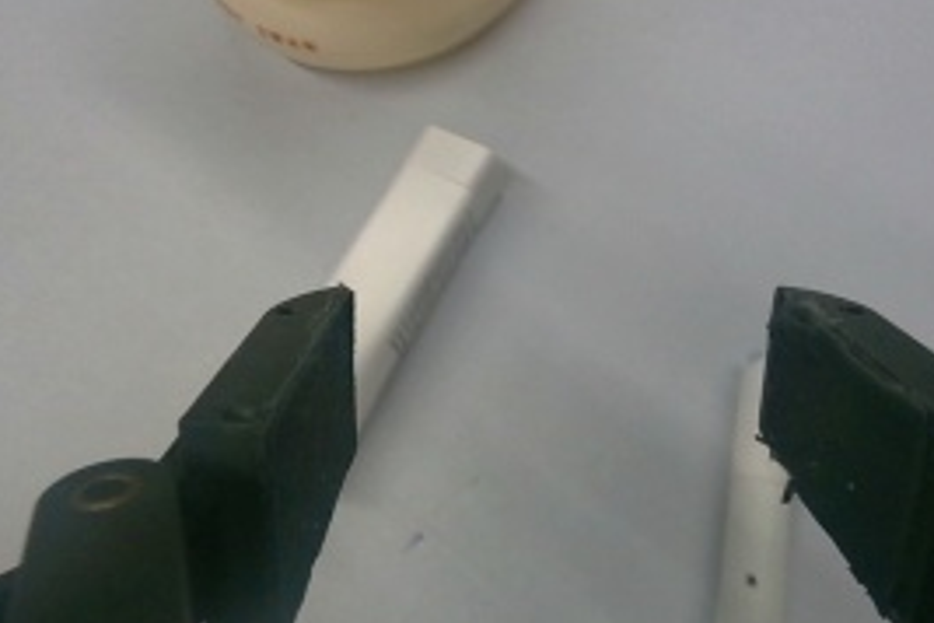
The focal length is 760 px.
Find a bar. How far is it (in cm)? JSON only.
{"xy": [428, 253], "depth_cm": 17.1}
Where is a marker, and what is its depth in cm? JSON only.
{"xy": [746, 596], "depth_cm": 15.3}
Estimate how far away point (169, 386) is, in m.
0.190
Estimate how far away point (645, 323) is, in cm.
17.9
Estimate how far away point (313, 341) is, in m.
0.085
